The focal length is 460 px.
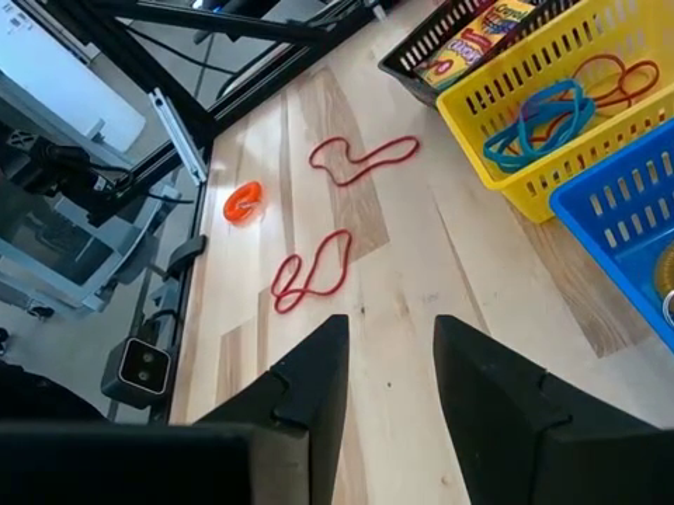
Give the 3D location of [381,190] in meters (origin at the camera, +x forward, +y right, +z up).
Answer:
(0.397, 0.039, 0.054)

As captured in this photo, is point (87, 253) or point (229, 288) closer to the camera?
point (229, 288)

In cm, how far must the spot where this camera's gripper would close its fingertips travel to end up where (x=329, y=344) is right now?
2.7

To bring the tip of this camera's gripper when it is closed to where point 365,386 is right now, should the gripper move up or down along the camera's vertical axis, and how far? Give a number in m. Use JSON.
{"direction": "down", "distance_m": 0.066}

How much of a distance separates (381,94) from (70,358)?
2.63 metres

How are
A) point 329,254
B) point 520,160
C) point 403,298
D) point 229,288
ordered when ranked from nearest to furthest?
1. point 520,160
2. point 403,298
3. point 329,254
4. point 229,288

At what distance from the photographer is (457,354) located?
0.283ft

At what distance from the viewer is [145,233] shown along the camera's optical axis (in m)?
1.77

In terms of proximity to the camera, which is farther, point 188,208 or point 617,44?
point 188,208

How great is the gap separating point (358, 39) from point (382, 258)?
39.7 cm

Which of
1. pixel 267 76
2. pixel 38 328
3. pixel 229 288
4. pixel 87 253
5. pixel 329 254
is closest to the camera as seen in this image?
pixel 329 254

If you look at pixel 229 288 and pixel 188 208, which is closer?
pixel 229 288

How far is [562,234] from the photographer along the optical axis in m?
0.27

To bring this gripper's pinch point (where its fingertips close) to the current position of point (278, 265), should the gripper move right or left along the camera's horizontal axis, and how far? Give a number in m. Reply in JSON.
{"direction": "left", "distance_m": 0.067}

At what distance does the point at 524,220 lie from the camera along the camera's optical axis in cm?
28.9

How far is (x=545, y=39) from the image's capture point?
29.5 centimetres

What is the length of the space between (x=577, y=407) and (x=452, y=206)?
0.28 metres

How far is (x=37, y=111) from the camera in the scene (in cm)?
152.7

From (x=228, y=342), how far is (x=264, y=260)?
8.6cm

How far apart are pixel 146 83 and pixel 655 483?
735mm

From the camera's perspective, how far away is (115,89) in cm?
432.4

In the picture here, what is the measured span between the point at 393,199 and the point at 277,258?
0.12m

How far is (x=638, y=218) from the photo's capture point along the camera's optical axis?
0.740 ft

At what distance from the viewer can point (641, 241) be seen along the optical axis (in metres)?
0.23

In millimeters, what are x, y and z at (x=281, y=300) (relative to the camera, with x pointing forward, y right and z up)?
(389, -47, -41)

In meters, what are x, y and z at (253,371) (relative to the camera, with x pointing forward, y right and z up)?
(0.360, -0.065, -0.093)

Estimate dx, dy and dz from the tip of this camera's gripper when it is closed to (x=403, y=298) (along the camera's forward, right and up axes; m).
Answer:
(0.203, 0.032, -0.012)
